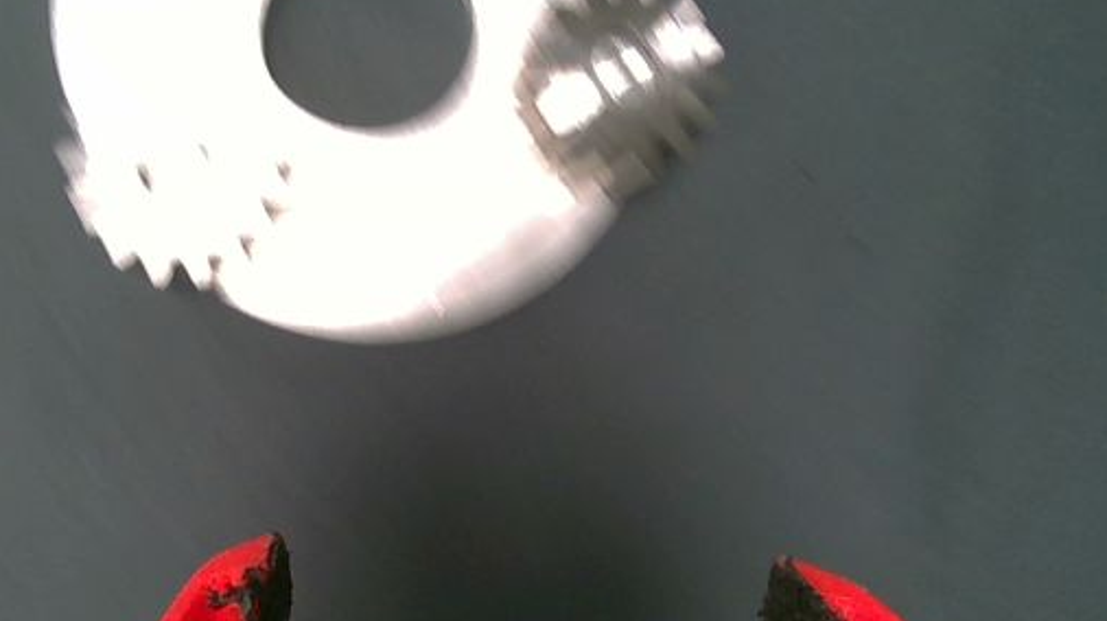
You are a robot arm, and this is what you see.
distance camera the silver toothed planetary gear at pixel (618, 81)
Its depth is about 16.9 cm.
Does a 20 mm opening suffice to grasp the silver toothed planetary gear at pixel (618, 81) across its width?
No.
